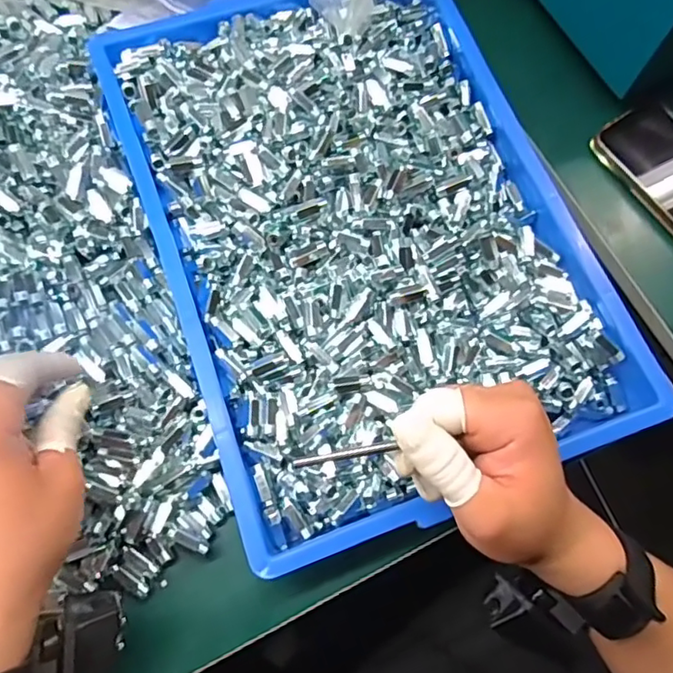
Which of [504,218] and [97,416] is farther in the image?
[504,218]

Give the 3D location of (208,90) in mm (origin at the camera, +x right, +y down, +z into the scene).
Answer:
(-97, -187, 447)

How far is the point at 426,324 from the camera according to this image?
41.1 cm

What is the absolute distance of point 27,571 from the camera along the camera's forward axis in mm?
274

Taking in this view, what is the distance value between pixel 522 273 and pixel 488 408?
162 mm

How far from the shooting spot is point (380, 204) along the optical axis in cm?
43.0

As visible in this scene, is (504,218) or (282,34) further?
(282,34)

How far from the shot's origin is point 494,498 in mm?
273

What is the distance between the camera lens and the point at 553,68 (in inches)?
20.13

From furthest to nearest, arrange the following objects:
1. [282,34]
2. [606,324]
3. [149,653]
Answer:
[282,34]
[606,324]
[149,653]

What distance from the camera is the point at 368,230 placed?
0.415 m

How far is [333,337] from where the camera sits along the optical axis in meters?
0.399

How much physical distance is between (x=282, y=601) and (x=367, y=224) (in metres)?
0.261

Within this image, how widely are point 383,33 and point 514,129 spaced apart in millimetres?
141

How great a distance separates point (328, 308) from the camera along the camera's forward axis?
0.398m

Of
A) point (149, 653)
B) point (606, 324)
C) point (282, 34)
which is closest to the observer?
point (149, 653)

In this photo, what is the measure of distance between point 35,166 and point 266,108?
17.6 cm

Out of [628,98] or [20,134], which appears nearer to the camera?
[20,134]

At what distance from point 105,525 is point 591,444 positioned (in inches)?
12.65

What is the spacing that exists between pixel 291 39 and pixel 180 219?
178 millimetres

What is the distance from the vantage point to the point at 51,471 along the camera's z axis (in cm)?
29.8

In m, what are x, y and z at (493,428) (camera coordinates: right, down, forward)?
(0.077, 0.045, 0.284)

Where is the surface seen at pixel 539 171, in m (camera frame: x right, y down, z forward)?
(0.150, -0.121, 0.431)
